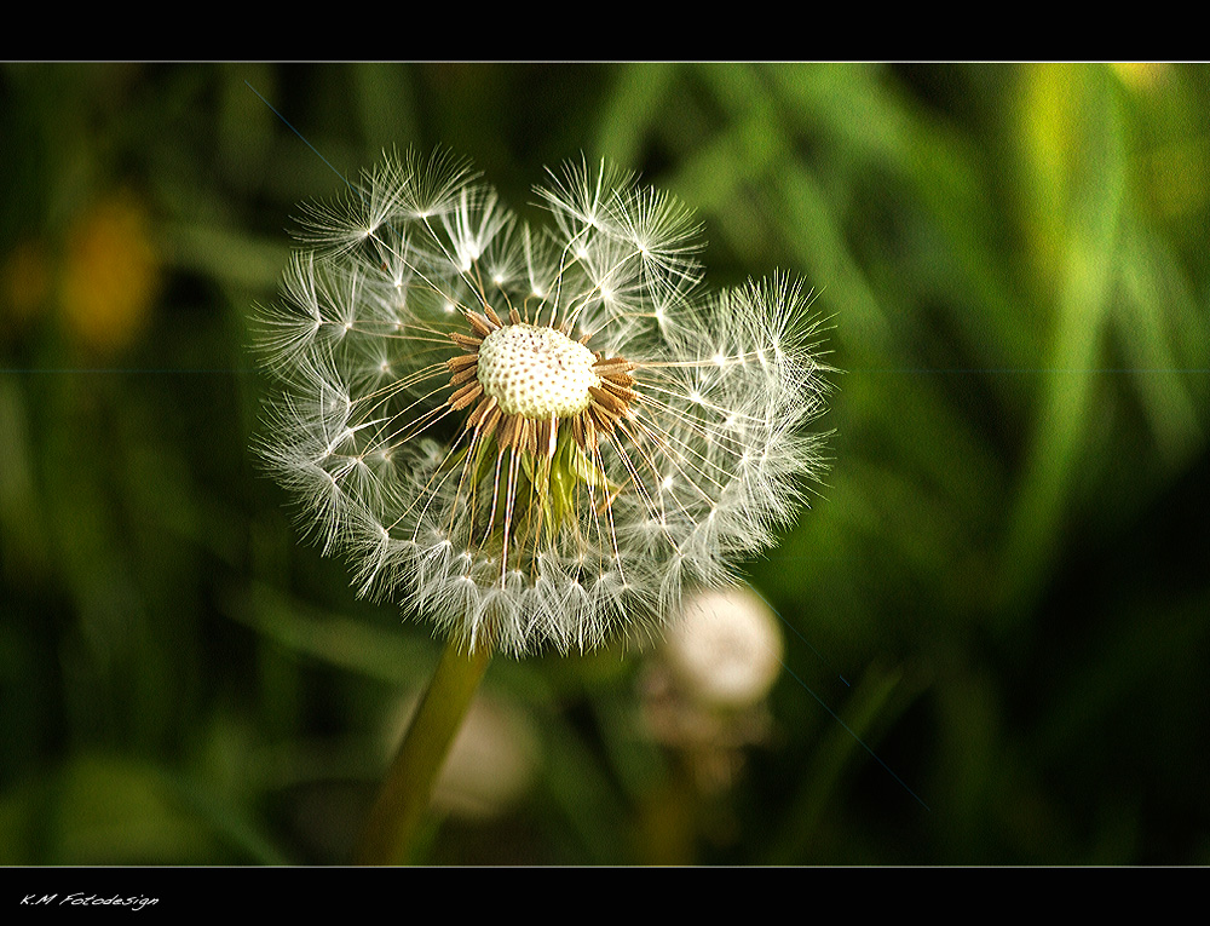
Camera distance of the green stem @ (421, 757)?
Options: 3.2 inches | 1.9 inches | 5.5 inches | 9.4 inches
3.2 inches
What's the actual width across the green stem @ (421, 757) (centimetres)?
0.3 centimetres
